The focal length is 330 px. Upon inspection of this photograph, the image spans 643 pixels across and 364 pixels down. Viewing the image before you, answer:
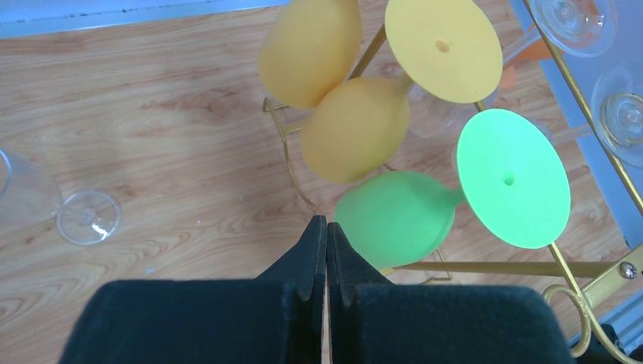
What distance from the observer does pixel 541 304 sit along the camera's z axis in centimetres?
3.3

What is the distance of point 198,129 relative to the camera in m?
0.46

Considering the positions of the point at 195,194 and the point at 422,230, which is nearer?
the point at 422,230

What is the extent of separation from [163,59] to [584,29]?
0.49m

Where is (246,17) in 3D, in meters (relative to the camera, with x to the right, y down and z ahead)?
(-0.131, -0.270, 0.524)

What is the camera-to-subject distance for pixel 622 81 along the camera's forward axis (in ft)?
0.65

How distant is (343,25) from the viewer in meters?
0.24

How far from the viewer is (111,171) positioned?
419 millimetres

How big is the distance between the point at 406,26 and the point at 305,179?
13.30 inches

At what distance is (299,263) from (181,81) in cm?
46.4

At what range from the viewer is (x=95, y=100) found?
43.3cm

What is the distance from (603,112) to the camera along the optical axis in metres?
0.20

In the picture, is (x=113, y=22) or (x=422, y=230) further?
(x=113, y=22)

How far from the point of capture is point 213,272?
1.399 feet

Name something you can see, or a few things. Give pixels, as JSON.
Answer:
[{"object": "clear glass", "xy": [89, 218]}]

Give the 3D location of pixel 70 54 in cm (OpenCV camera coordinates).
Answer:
(-34.8, -17.7, 43.7)

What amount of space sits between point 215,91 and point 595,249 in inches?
29.27

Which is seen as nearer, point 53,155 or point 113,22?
point 53,155
